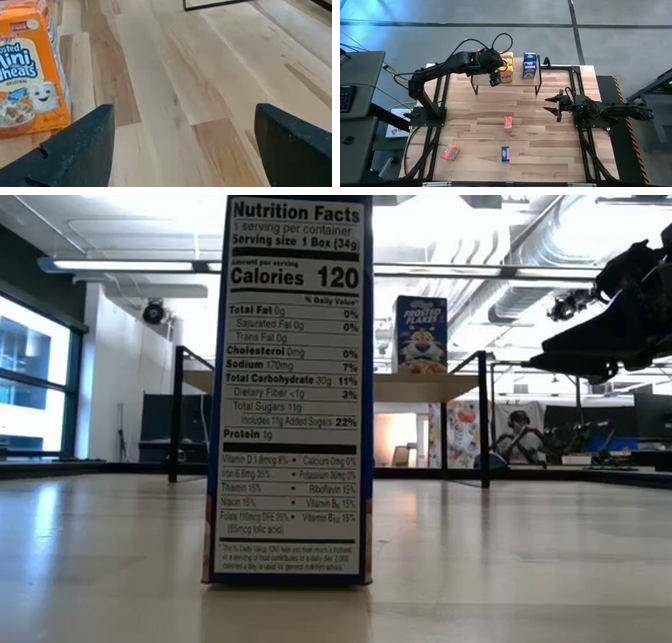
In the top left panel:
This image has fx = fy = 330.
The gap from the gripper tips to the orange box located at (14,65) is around 22 cm.
